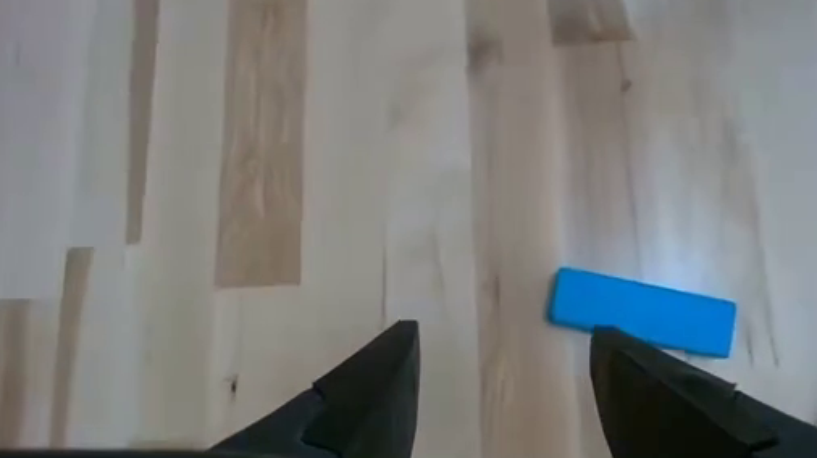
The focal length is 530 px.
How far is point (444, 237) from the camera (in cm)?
25.5
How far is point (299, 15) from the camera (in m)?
0.288
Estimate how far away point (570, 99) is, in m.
0.259
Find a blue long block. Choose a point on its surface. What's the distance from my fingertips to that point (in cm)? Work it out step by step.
Where the fingertips would meet: pixel (509, 347), depth ≈ 10.9 cm
Blue long block: pixel (643, 313), depth ≈ 22.2 cm
Ahead = object depth - fingertip depth = 22.2 - 10.9 = 11.3 cm
Right of the fingertips ≈ 6.8 cm
Down from the fingertips ≈ 0.5 cm
Distance = sqrt(ahead^2 + right^2 + down^2) = sqrt(11.3^2 + 6.8^2 + 0.5^2) = 13.2 cm
